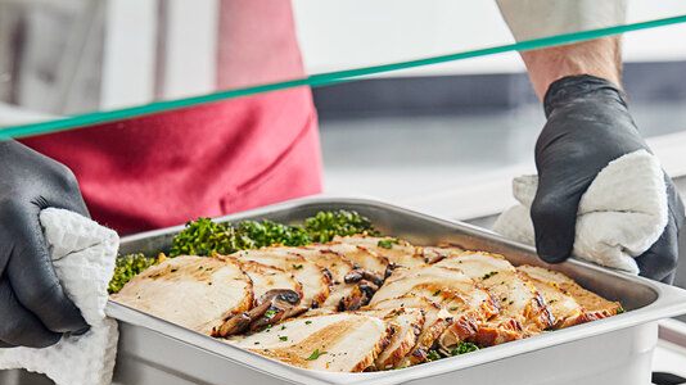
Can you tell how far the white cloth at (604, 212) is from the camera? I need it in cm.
143.8 cm

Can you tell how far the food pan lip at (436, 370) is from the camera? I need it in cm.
119.7 cm

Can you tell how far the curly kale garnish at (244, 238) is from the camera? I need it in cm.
149.8 cm

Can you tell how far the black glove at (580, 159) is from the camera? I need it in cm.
147.4 cm

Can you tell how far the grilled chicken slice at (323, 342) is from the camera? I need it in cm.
126.7 cm

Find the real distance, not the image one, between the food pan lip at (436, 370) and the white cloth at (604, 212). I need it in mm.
295 mm

